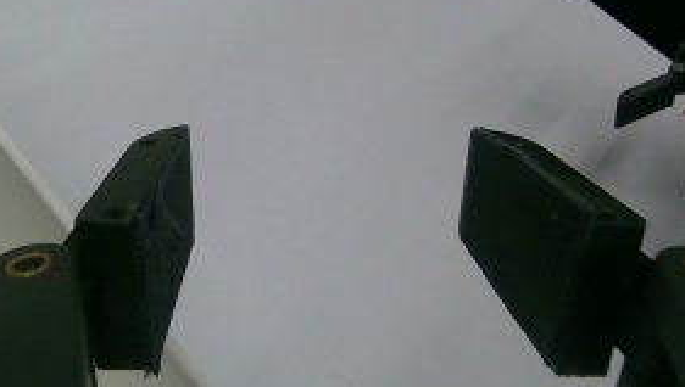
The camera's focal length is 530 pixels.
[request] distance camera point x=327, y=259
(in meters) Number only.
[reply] 0.274
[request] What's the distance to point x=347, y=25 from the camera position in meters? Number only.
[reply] 0.383
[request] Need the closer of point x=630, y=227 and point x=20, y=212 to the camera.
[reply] point x=630, y=227
